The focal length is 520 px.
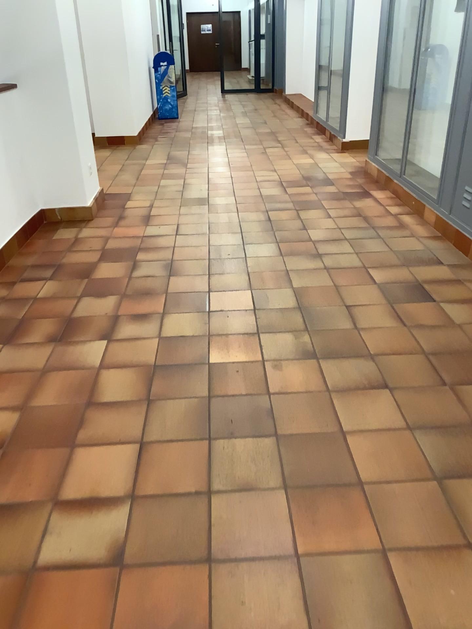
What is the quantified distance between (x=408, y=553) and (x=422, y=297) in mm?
1707

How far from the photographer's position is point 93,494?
5.58 feet

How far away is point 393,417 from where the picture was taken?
201cm

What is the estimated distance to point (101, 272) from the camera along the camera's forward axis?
3352 mm

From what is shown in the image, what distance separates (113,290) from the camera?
3113 millimetres

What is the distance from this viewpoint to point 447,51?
4.13 meters

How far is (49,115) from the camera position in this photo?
394 cm

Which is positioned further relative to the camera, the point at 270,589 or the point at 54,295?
the point at 54,295

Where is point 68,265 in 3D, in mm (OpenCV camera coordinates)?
(-1104, -281, 3477)

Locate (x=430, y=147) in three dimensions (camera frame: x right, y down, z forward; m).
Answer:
(1.67, -1.37, 4.47)

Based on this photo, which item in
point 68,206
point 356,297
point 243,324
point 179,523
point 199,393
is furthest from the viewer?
point 68,206

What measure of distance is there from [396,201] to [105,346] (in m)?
3.07

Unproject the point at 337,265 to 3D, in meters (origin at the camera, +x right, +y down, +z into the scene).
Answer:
(0.65, -0.27, 3.35)

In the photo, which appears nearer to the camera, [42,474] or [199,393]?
[42,474]

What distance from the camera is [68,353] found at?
8.16 ft

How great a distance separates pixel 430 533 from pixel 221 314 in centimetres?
155

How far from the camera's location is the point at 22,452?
1.89 m

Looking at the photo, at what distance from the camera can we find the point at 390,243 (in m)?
3.68

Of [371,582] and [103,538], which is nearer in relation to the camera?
[371,582]

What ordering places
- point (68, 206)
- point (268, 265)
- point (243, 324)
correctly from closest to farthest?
point (243, 324) → point (268, 265) → point (68, 206)

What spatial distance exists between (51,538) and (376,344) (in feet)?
5.31

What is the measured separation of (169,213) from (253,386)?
249cm

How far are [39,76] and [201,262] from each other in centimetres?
187
